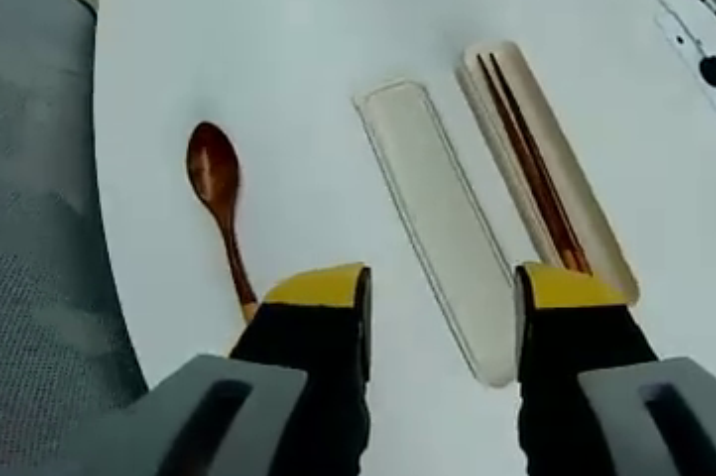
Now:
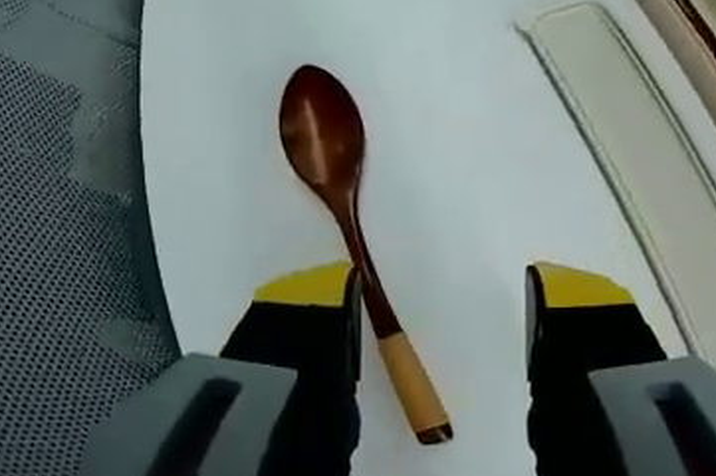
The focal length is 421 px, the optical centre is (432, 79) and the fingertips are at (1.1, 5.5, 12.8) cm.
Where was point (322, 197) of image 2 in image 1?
[211, 210]
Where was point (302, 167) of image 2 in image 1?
[198, 189]
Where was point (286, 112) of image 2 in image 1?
[191, 154]
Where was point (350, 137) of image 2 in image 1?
[230, 172]
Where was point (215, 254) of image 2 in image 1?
[144, 248]
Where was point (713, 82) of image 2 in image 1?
[502, 150]
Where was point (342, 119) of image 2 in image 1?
[225, 160]
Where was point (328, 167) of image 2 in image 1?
[213, 190]
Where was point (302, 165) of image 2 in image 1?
[198, 187]
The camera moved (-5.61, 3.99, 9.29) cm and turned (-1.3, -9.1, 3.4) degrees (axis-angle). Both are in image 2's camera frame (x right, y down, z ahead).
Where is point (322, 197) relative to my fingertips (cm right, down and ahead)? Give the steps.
Match in image 1: (211, 210)
Lens distortion: too large to triangulate
Depth by eye ≈ 17.9 cm
Right of the camera ≈ -4.9 cm
Down from the camera ≈ 5.3 cm
Offset = (right, down, depth) − fingertips = (-4.9, 5.3, 17.9) − (1.1, 5.5, 12.8) = (-6.0, -0.2, 5.1) cm
Would closing now pinch that exact spot? no
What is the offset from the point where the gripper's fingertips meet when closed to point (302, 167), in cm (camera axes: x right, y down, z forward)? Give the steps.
Match in image 1: (198, 189)
Lens distortion: too large to triangulate
Depth by eye ≈ 18.3 cm
Right of the camera ≈ -6.0 cm
Down from the camera ≈ 4.0 cm
Offset = (right, down, depth) − fingertips = (-6.0, 4.0, 18.3) − (1.1, 5.5, 12.8) = (-7.1, -1.5, 5.5) cm
Would closing now pinch that exact spot? no
